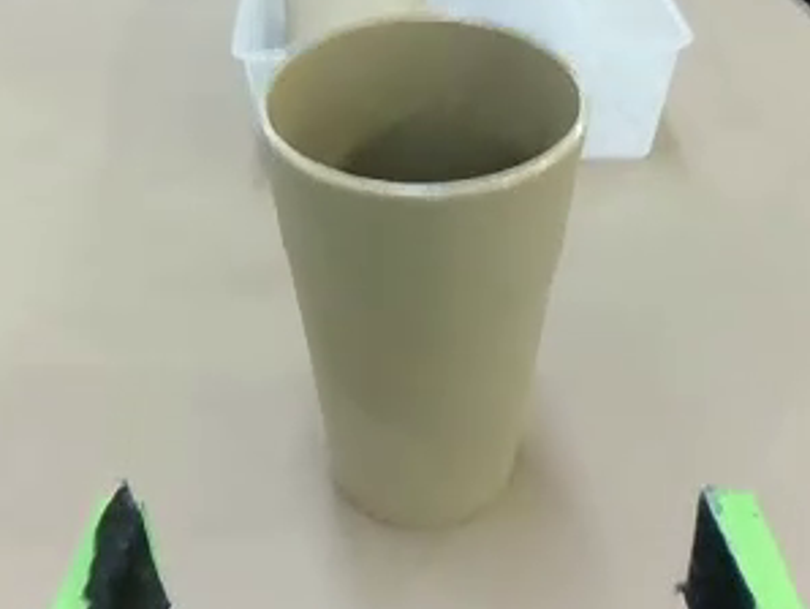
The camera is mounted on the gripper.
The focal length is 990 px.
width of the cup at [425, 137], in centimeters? 7.2 cm
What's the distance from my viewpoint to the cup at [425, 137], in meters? 0.300 m
